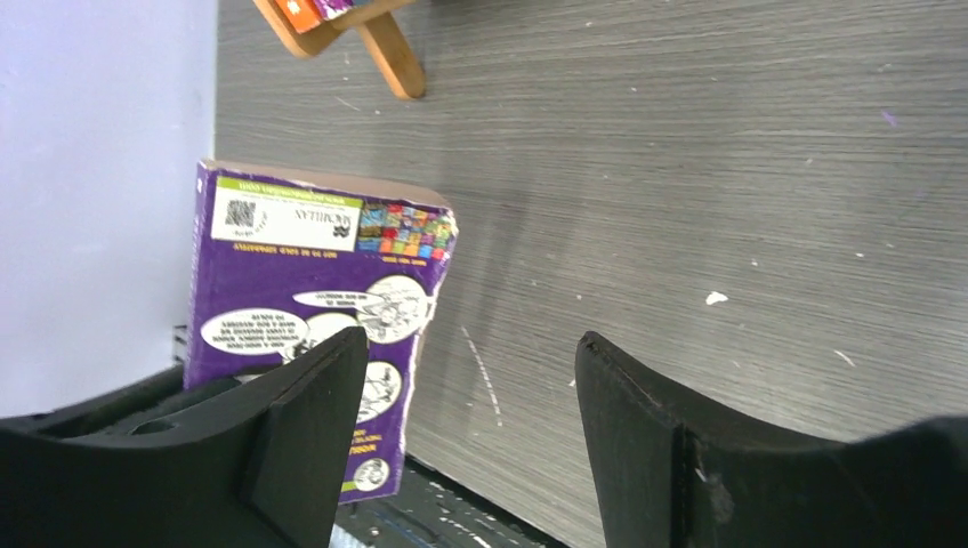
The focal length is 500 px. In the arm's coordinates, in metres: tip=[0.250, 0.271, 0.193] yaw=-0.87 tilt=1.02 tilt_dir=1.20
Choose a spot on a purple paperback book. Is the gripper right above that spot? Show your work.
Purple paperback book: at (324, 248)
Spot straight below the gripper: (659, 302)
Gap right in the picture ≈ -0.120 m
Gap up in the picture ≈ 0.032 m
Picture right, in the arm's axes = (cos(yaw), sin(yaw)) = (cos(-0.87), sin(-0.87)) = (0.645, -0.764)
Picture up, in the arm's axes = (-sin(yaw), cos(yaw)) = (0.764, 0.645)
Move = gap right × picture right + gap up × picture up = -0.120 × (0.645, -0.764) + 0.032 × (0.764, 0.645) = (-0.053, 0.112) m
New position = tip + move = (0.250, 0.271) + (-0.053, 0.112) = (0.197, 0.383) m
Length of the move = √((-0.053)² + 0.112²) = 0.124 m
Lined up (within 0.02 m)? 0.124 ≥ 0.02, so no
